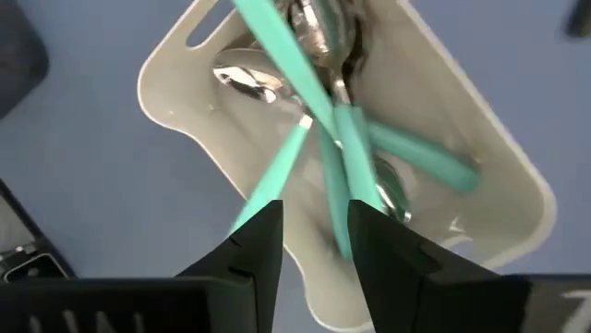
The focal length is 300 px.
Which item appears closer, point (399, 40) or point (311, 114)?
point (399, 40)

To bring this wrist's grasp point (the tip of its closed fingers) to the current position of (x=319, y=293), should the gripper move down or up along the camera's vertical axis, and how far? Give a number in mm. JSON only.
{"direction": "down", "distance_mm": 63}

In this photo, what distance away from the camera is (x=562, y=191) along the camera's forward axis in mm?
201

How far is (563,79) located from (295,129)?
17.1 cm

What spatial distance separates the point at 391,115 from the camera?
8.31 inches

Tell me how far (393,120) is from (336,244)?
10.5cm

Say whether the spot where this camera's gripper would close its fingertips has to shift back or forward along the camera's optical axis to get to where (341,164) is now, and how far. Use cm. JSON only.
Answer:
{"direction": "forward", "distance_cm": 9.4}

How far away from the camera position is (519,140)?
0.656 ft

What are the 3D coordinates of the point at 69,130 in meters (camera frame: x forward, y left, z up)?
(0.291, 0.220, 0.034)

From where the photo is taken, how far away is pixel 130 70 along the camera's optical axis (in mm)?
258

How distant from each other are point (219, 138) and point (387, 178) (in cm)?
12.3

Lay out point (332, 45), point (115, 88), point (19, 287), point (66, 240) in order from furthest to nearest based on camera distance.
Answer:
1. point (66, 240)
2. point (115, 88)
3. point (332, 45)
4. point (19, 287)

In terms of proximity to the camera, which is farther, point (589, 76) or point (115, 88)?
point (115, 88)

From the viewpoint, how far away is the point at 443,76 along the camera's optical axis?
0.479 feet

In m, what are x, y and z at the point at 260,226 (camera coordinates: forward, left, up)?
(0.084, 0.009, -0.017)

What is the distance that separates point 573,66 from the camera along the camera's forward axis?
0.600ft

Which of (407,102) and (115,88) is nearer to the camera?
(407,102)

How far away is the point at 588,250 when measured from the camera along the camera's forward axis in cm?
20.5

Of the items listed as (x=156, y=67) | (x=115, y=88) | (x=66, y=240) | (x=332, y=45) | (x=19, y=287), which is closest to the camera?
(x=19, y=287)

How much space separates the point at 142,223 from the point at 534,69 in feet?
1.124

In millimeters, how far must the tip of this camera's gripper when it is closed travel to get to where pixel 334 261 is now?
132

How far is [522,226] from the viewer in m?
0.141

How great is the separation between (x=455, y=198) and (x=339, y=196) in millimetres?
78

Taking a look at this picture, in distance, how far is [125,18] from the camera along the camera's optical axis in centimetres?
24.8

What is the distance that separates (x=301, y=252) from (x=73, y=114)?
0.256m

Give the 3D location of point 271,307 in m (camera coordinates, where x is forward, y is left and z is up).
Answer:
(0.080, 0.006, -0.038)

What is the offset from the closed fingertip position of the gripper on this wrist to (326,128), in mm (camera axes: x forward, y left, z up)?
(87, -11, 43)
